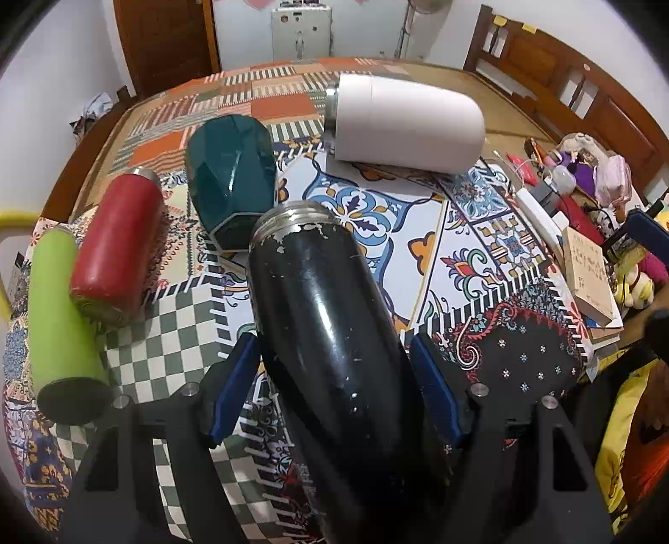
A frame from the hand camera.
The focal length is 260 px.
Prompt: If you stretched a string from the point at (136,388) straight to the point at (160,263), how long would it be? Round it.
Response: 0.10 meters.

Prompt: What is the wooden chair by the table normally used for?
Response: Sitting on

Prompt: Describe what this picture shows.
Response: A gripper reaches over a table with a patterned patchwork cloth, where several coloured bottles or flasks are lying near a cluttered pile of small items.

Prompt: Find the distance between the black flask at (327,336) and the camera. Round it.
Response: 0.09 meters.

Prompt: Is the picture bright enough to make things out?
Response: Yes, it's well lit

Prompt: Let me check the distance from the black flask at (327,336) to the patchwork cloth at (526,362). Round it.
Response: 0.16 meters.

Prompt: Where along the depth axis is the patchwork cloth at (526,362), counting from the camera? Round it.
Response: 0.14 meters.

